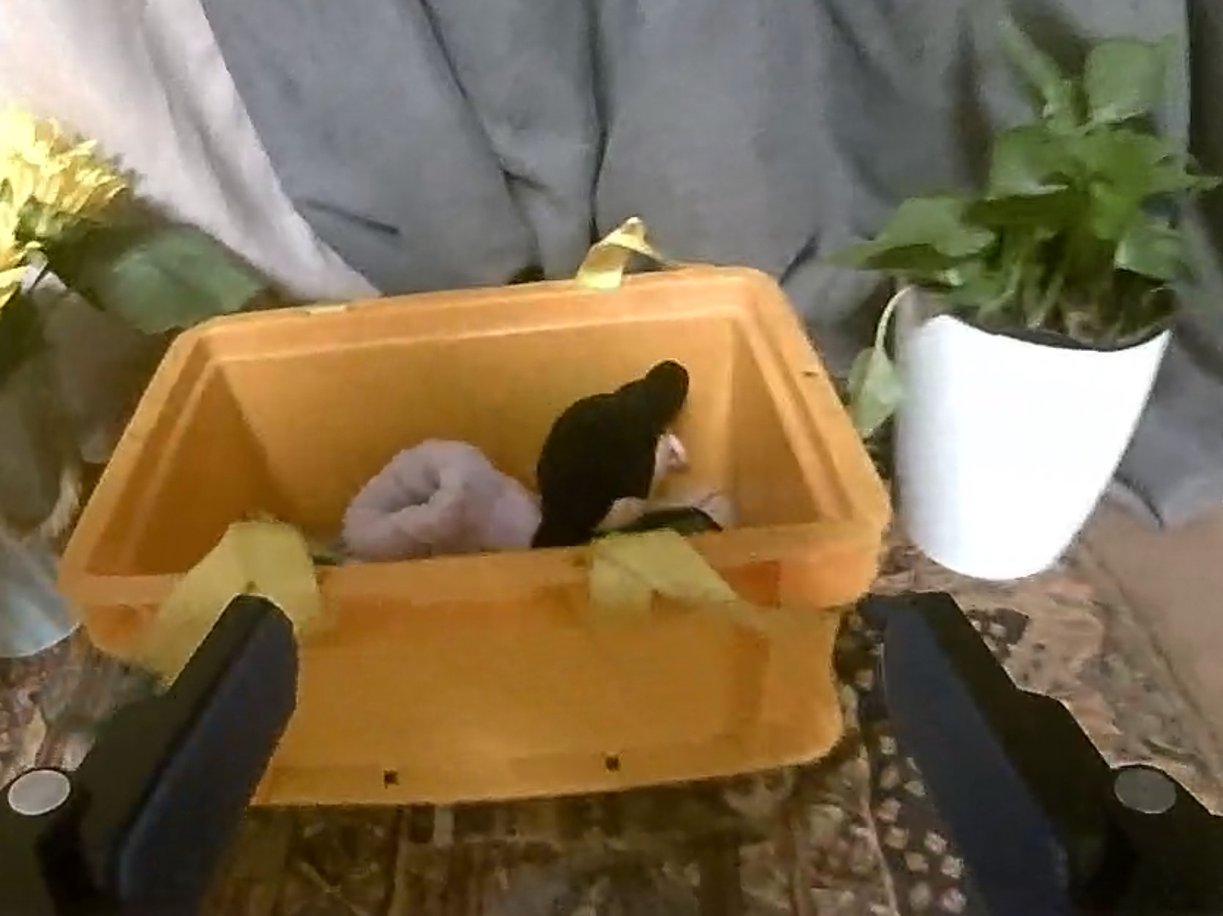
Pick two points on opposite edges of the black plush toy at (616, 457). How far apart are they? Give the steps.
True span ≈ 5.0 cm
Opposite edges: (549, 431), (654, 473)
Span in the image = √((654 - 549)² + (473 - 431)²) = 113 px
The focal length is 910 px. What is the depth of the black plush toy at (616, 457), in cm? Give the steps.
Depth = focal length · true span / span in the image = 910 · 5.0 / 113 = 40.3 cm
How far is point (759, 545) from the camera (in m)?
0.278
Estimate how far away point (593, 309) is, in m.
0.431
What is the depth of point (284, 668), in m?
0.101
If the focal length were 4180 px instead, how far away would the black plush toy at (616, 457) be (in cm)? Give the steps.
Depth = focal length · true span / span in the image = 4180 · 5.0 / 113 = 185.0 cm
